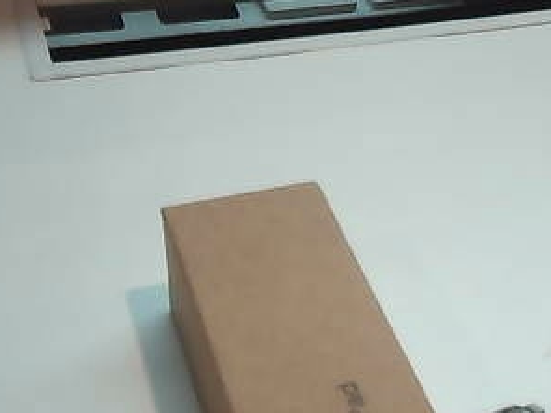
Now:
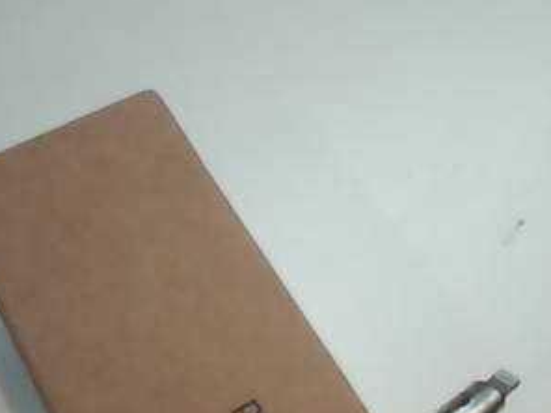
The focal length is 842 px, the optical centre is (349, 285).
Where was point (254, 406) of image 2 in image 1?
[352, 386]
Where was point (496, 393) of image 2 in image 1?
out of view
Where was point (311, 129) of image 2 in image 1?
[410, 248]
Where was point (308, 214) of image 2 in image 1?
[397, 306]
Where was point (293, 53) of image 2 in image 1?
[405, 195]
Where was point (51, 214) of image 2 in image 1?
[234, 243]
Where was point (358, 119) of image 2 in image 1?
[446, 249]
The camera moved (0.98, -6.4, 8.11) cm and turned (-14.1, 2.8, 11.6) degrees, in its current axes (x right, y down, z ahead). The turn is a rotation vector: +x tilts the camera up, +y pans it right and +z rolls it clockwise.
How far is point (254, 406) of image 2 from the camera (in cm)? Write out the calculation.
In image 1: (352, 386)
Lens distortion: small
Without the rotation = (352, 386) rotated by (14.1, -2.8, -11.6) degrees = (310, 181)
Shift in y = 181 - 406 = -225 px
Pixels from centre = 181 - 285 = -104 px
Depth = (focal length · move down - pixels from centre · move ahead) / shift = (842 · (-6.4) - (-104) · 8.11) / (-225) = (-5388.8 - (-843.44)) / (-225) = -4545.36 / (-225) = 20.2 cm
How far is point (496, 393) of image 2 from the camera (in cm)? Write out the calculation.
In image 1: out of view, so can't triangulate
Estimated depth ≈ 20.3 cm
